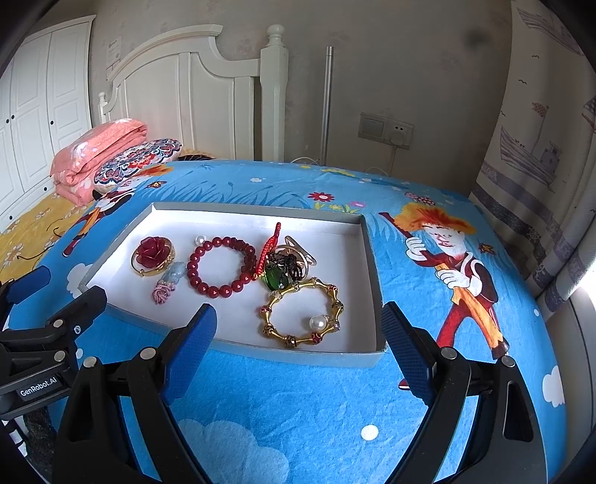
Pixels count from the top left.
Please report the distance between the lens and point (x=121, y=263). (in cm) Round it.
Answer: 22 cm.
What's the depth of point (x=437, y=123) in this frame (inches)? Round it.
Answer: 22 in.
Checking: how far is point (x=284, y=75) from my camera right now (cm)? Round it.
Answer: 62 cm.
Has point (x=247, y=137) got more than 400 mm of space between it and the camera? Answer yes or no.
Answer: Yes.
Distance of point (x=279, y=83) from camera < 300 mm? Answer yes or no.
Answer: No.
